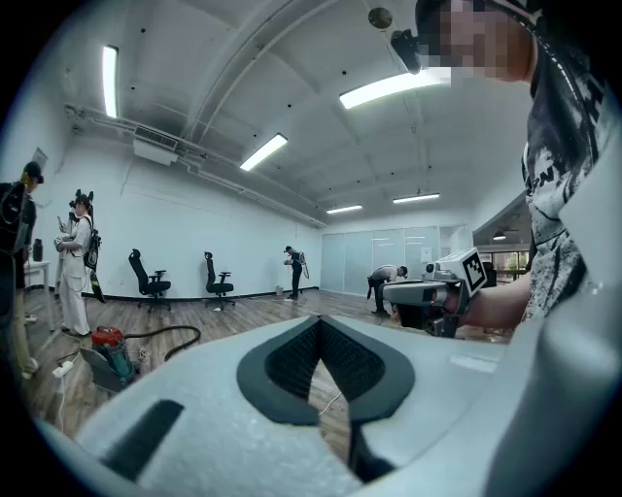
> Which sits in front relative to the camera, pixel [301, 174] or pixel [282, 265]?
Pixel [301, 174]
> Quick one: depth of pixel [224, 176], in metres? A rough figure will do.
3.0m
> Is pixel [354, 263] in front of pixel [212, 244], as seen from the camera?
No
